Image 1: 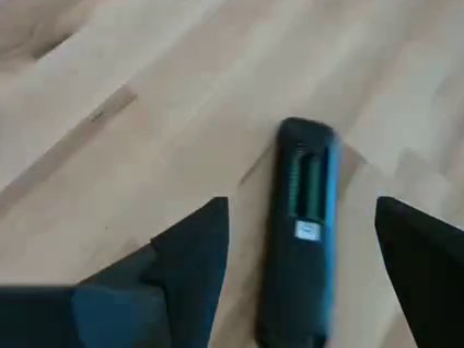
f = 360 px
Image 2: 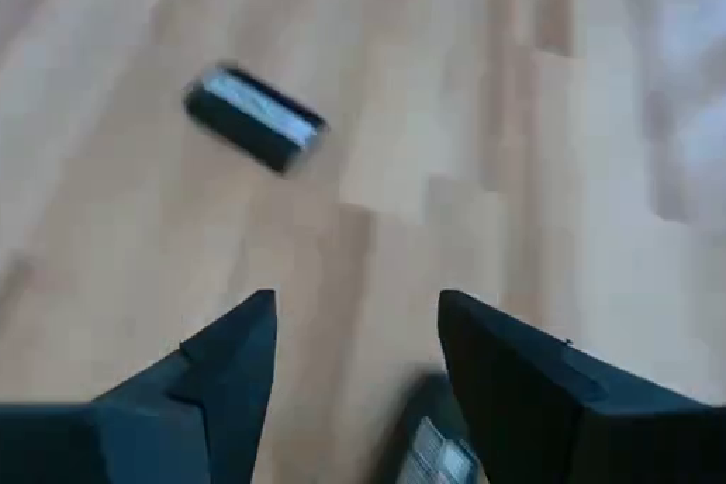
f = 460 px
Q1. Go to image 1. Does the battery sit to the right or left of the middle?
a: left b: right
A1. b

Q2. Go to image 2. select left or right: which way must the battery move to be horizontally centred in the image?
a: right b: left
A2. a

